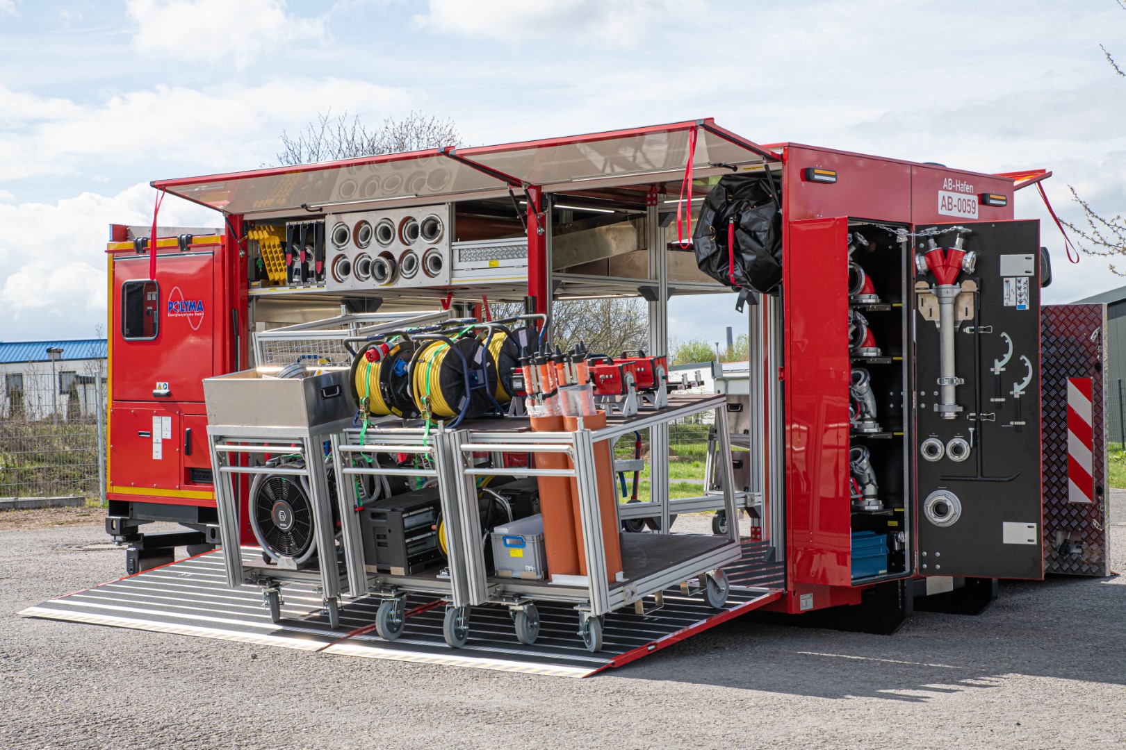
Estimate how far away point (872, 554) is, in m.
7.012
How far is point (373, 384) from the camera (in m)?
6.504
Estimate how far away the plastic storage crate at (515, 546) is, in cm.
609.8
